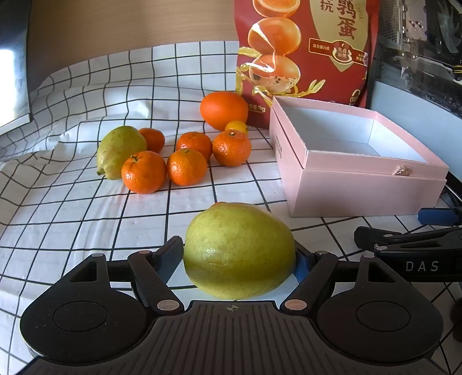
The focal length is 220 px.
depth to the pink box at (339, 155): 15.7 centimetres
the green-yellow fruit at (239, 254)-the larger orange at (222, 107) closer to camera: the green-yellow fruit
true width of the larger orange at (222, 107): 7.3 centimetres
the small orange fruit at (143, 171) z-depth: 19.8 centimetres
